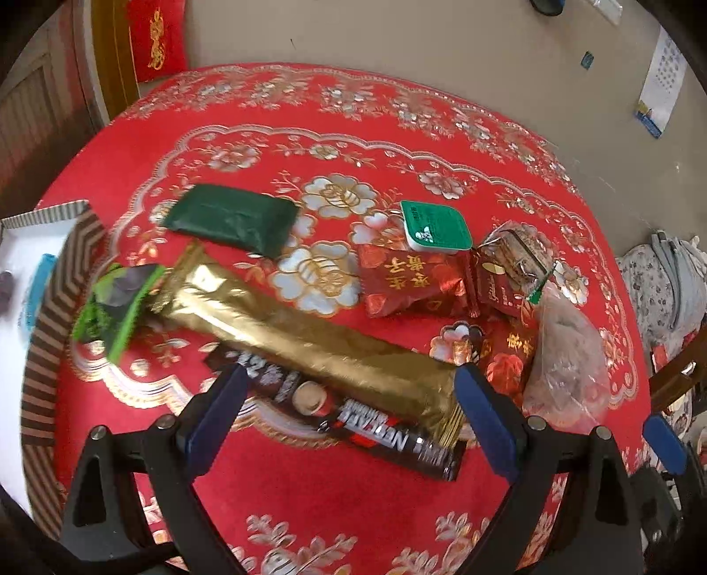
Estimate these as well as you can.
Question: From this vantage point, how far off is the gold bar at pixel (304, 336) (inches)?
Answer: 4.8in

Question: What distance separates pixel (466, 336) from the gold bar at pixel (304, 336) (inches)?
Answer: 4.3in

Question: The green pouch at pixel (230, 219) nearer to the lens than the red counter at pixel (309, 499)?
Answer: no

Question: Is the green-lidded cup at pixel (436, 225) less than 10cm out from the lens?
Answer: no

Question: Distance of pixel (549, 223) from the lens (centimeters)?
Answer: 26.0cm

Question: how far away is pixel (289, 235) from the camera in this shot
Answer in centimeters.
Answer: 18.1cm

